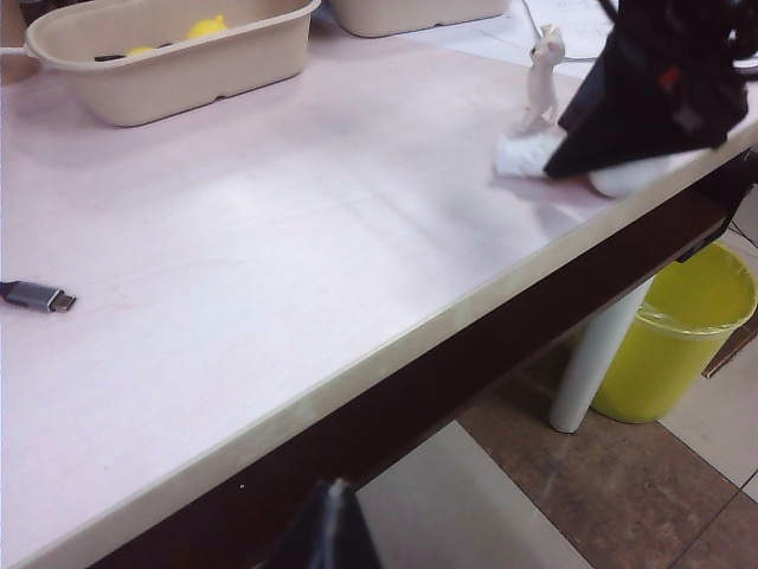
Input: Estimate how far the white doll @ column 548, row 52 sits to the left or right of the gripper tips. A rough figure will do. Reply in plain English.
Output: I'd say 10 centimeters right.
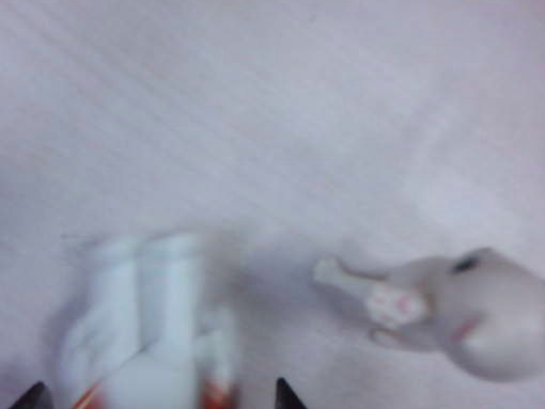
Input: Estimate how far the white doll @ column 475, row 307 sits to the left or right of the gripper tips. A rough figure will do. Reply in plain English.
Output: I'd say 5 centimeters right.
